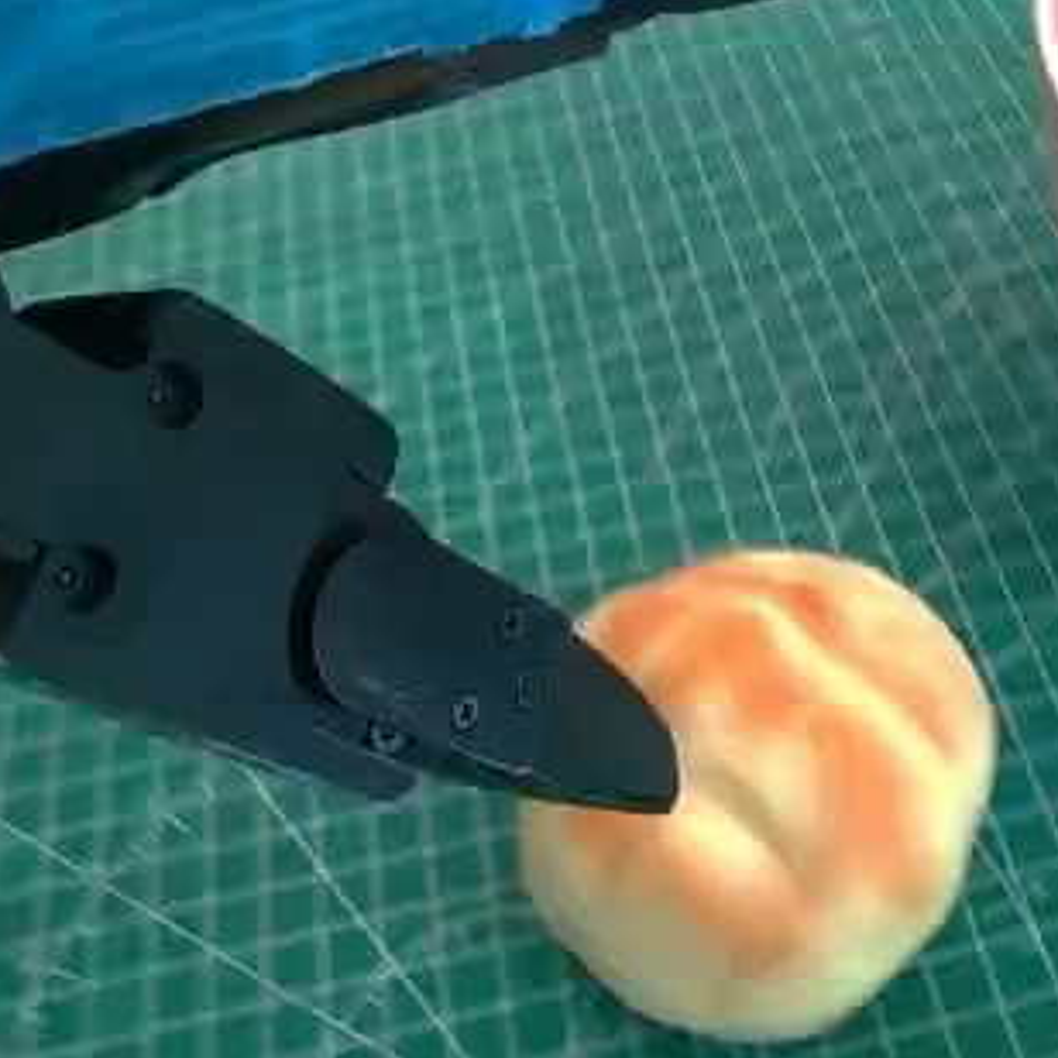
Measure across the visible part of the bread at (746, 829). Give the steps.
Actual size ~ 7.6 cm
Edges: (680, 1024), (837, 563)
Size in the image = sqrt((837 - 680)**2 + (1024 - 563)**2) = 487 px
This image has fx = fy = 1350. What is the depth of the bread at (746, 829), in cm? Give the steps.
Distance from the camera = focal length * actual size / size in the image = 1350 * 7.6 / 487 = 21.1 cm
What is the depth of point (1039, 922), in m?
0.223
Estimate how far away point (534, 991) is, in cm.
22.1
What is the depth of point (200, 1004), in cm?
22.2
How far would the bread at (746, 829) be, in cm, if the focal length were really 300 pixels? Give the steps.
Distance from the camera = focal length * actual size / size in the image = 300 * 7.6 / 487 = 4.7 cm
